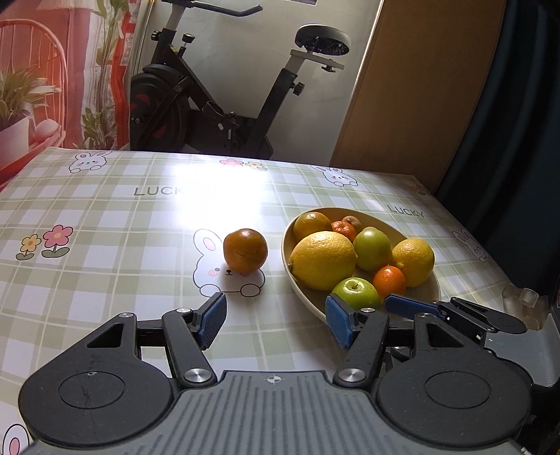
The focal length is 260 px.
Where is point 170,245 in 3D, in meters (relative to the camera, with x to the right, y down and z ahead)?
(-0.109, 0.009, 0.260)

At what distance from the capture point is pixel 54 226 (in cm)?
23.0

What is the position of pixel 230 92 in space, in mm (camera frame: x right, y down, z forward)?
(-226, -736, 1186)

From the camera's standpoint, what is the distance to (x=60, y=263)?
20.0cm

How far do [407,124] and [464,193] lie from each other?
23.4cm

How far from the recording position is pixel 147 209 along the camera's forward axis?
29.2 centimetres

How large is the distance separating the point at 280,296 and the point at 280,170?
0.867ft

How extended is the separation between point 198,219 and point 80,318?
176 mm

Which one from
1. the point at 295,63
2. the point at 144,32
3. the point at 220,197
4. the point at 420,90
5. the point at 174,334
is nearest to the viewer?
the point at 174,334

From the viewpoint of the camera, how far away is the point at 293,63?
2.609 feet

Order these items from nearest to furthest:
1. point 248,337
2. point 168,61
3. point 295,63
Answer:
point 248,337
point 295,63
point 168,61

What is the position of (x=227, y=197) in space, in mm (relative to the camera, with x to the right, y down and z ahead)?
(-63, -52, 349)

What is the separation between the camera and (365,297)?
0.200 metres

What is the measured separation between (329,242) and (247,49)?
4.027 feet

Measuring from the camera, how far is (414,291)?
27.3cm

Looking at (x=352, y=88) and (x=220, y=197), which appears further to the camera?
(x=352, y=88)

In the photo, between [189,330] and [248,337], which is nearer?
[189,330]

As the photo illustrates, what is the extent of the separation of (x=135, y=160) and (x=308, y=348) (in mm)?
381

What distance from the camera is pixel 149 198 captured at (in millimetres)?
310

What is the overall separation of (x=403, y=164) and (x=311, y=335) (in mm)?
578

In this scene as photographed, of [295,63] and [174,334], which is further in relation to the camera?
[295,63]

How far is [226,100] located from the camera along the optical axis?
1.214 metres

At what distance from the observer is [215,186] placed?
1.197 ft
